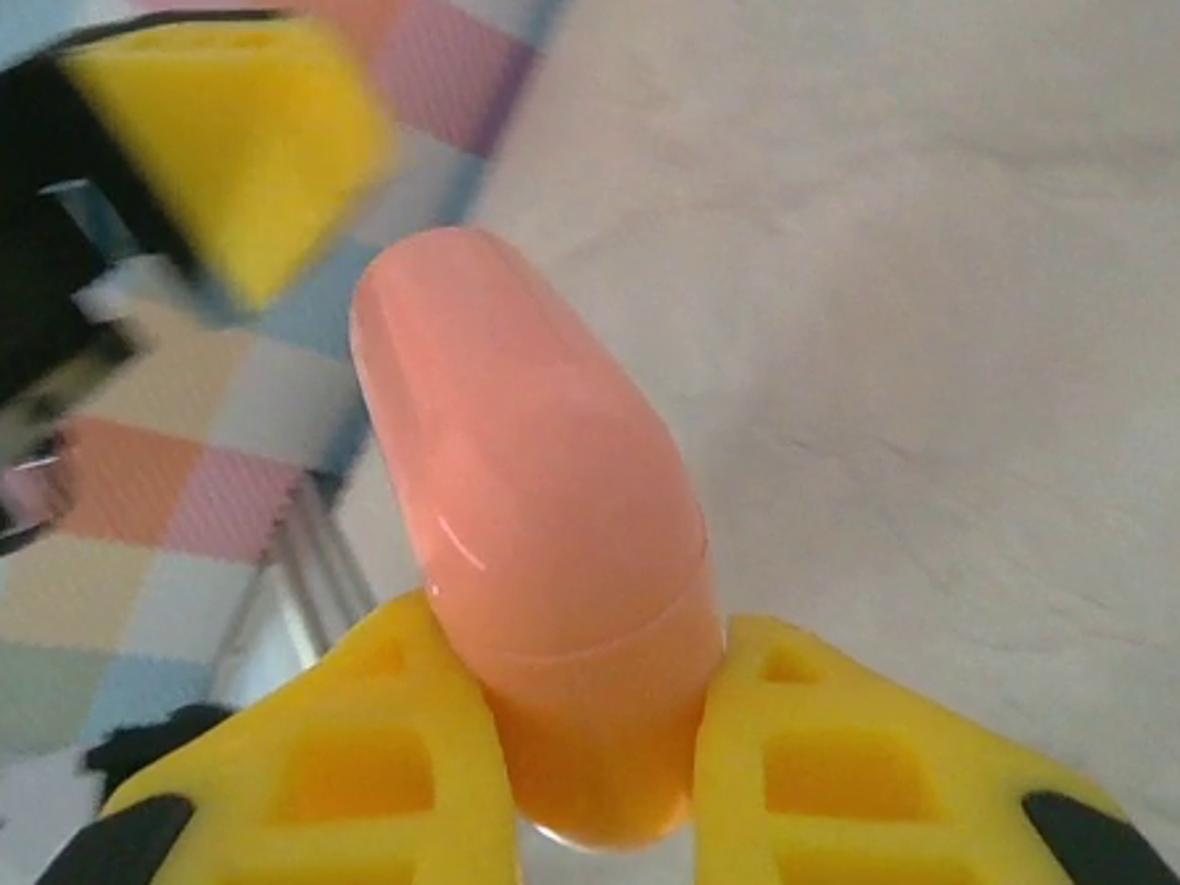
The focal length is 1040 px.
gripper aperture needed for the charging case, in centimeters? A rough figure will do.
2

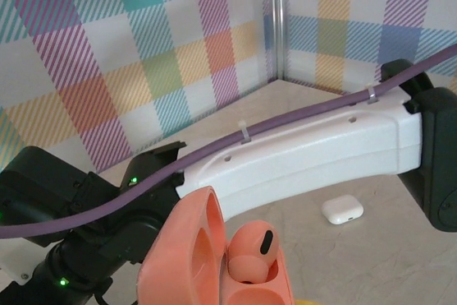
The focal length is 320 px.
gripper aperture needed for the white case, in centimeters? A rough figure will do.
6

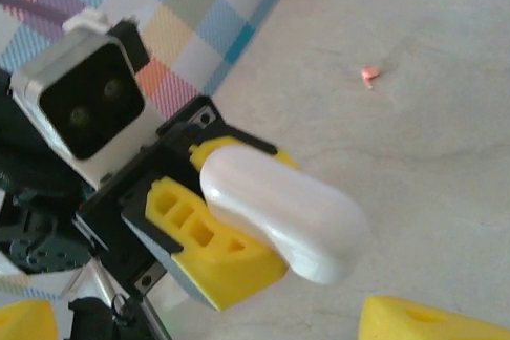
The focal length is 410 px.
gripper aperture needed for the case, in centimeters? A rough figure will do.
3

